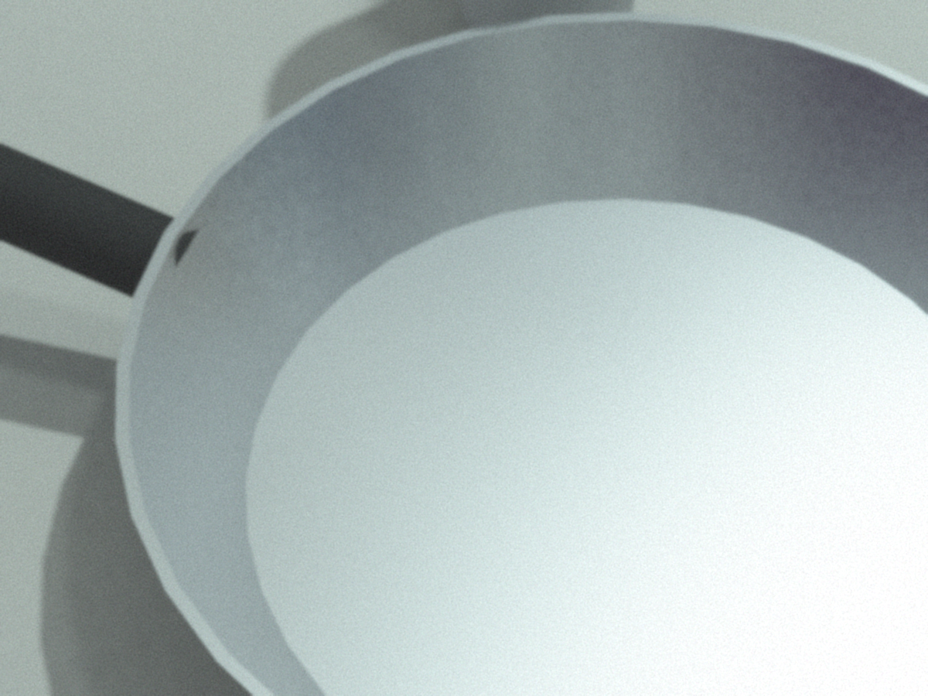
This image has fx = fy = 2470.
The range from the camera to the spot at (x=221, y=372) is 58.8 centimeters.
The distance between the lens and the spot at (x=257, y=689) is 50.1 centimeters.
The spot at (x=680, y=588) sits 56.8 centimeters from the camera.
In camera coordinates, the spot at (x=695, y=55) has a depth of 63.2 centimeters.
From the viewpoint of this photo, the spot at (x=400, y=595) is 56.6 centimeters away.
The depth of the spot at (x=815, y=568) is 57.3 centimeters.
